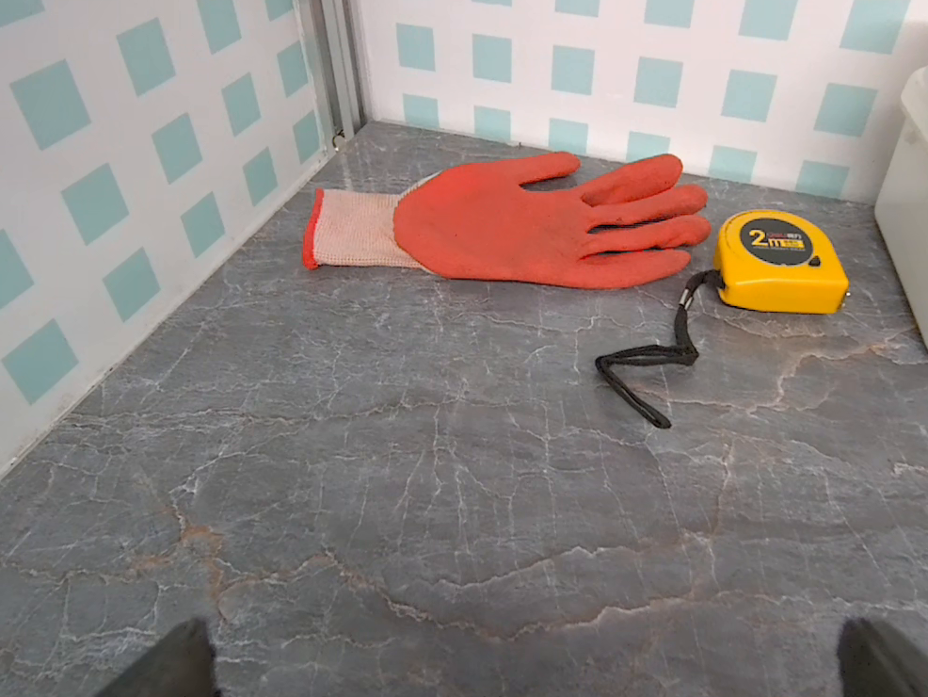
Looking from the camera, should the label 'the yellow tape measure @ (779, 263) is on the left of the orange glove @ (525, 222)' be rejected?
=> Yes.
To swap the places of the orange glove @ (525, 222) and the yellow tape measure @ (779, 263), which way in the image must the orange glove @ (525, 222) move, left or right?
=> Right.
